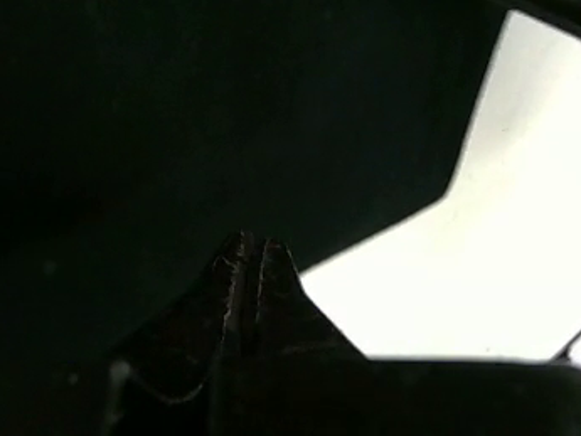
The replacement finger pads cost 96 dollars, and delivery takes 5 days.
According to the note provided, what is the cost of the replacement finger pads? The replacement finger pads cost 96 dollars.
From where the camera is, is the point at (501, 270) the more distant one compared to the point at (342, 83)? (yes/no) yes
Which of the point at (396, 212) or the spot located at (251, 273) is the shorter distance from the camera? the spot located at (251, 273)
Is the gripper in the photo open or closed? Closed or nearly closed
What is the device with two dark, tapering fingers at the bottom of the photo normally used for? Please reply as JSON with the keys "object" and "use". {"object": "gripper", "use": "grasping and holding objects"}
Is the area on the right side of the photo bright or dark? The area on the right side is bright and appears white.
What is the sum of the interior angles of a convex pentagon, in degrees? The interior angles of a convex pentagon sum to 540 degrees.
